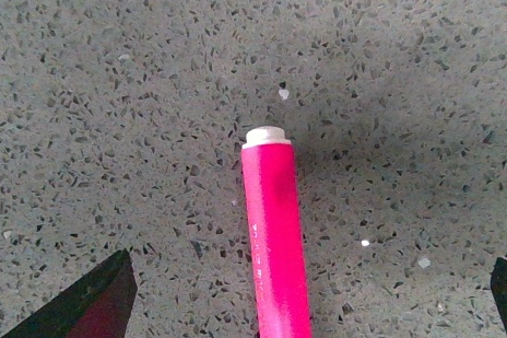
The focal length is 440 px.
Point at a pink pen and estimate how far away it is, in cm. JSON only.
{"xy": [268, 153], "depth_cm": 12.4}
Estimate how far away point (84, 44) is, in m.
0.14
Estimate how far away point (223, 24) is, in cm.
14.1
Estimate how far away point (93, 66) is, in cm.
14.2
